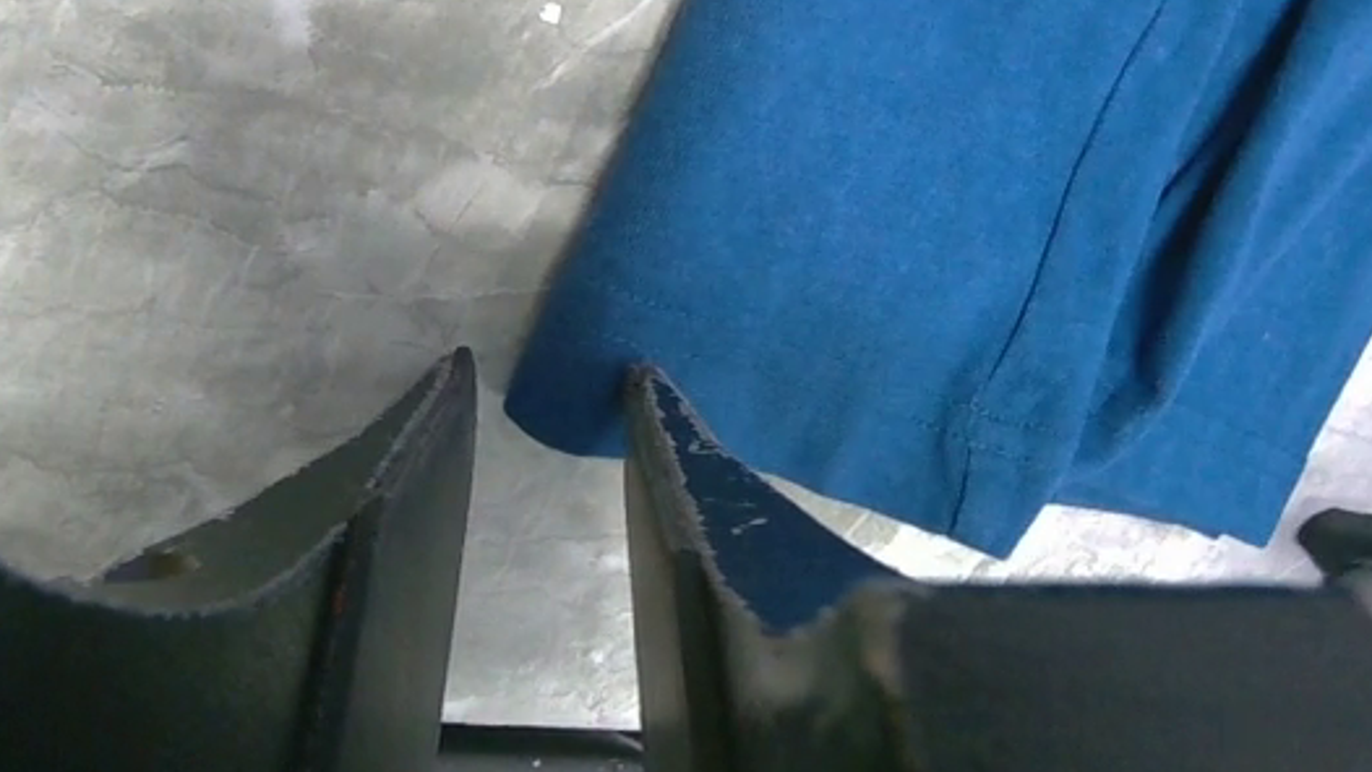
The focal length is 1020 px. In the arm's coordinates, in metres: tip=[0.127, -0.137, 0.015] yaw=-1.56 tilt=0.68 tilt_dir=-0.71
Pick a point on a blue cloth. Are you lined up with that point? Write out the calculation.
Blue cloth: pixel (1013, 199)
Spot straight below the gripper: (535, 367)
Gap right in the image ≈ 0.089 m
Gap up in the image ≈ 0.015 m
Image right, in the arm's axes = (cos(yaw), sin(yaw)) = (cos(-1.56), sin(-1.56)) = (0.011, -1.000)
Image up, in the arm's axes = (-sin(yaw), cos(yaw)) = (1.000, 0.011)
Move = gap right × image right + gap up × image up = 0.089 × (0.011, -1.000) + 0.015 × (1.000, 0.011) = (0.016, -0.089) m
Target = tip + move = (0.127, -0.137) + (0.016, -0.089) = (0.143, -0.226) m
Length of the move = √(0.016² + (-0.089)²) = 0.090 m
Lined up (within 0.02 m)? 0.090 ≥ 0.02, so no
